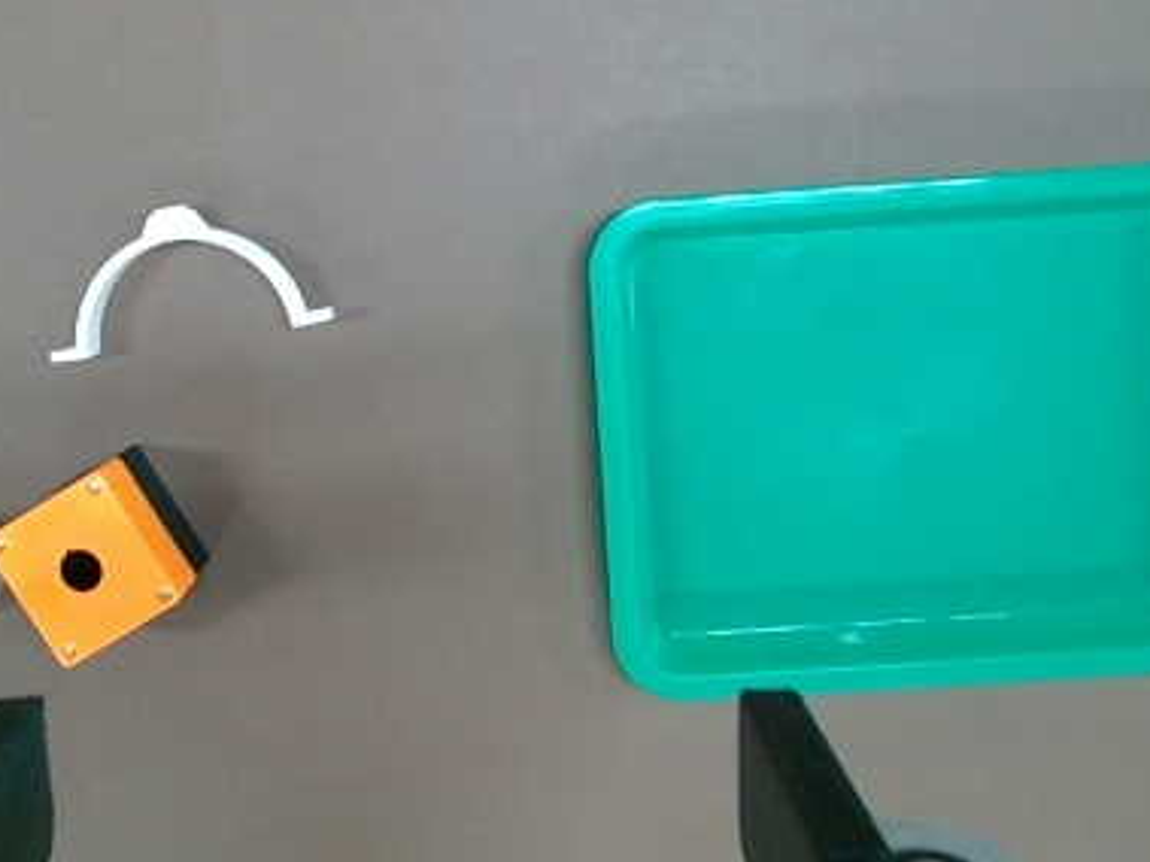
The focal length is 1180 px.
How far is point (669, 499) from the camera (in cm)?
63.4
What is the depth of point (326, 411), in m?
0.637
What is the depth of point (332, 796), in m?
0.657
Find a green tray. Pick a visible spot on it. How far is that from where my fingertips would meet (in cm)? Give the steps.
Where the fingertips would meet: at (394, 714), depth ≈ 16.4 cm
Green tray: at (926, 426), depth ≈ 62.5 cm
Forward = object depth - fingertip depth = 62.5 - 16.4 = 46.1 cm
Right of the fingertips ≈ 25.4 cm
Down from the fingertips ≈ 1.5 cm
Straight-line distance = √(forward² + right² + down²) = √(46.1² + 25.4² + 1.5²) = 52.7 cm
